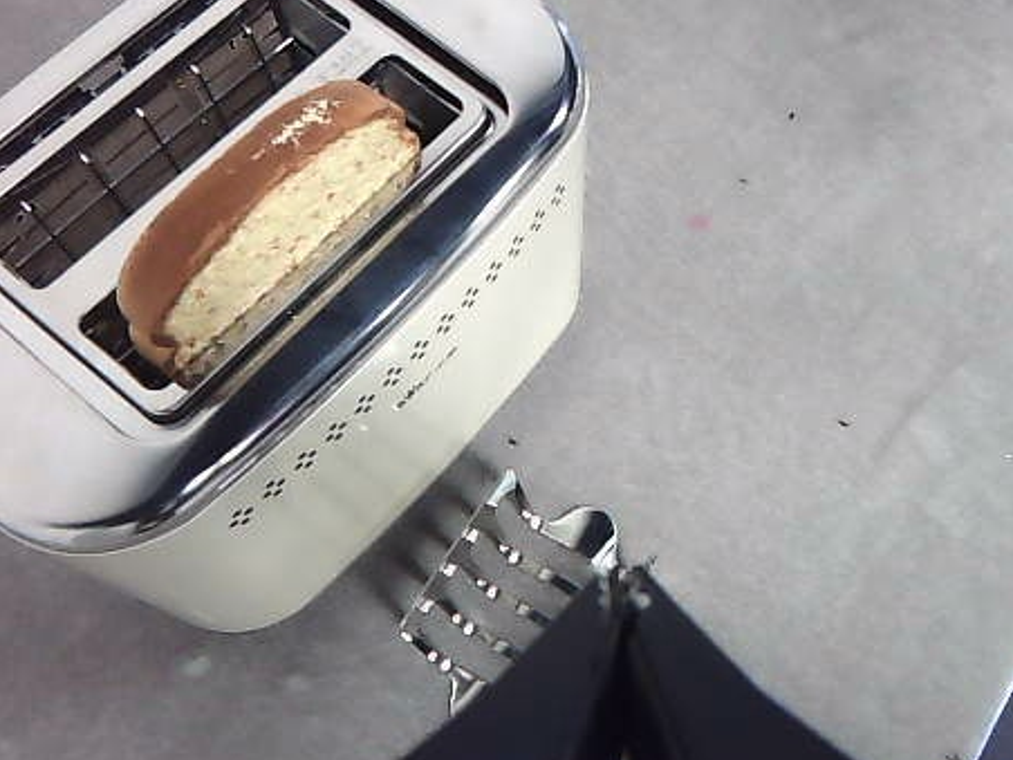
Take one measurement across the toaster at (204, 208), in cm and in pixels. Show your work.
Physical size ≈ 21.7 cm
Opposite edges: (52, 56), (455, 458)
Size in the image = √((455 - 52)² + (458 - 56)²) = 569 px
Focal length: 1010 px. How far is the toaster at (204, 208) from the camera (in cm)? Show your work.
Distance = focal length × physical size / size in the image = 1010 × 21.7 / 569 = 38.5 cm
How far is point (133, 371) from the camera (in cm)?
31.0
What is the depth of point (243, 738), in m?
0.442
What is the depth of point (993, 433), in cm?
51.1
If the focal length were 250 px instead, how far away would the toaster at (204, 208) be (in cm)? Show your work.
Distance = focal length × physical size / size in the image = 250 × 21.7 / 569 = 9.5 cm
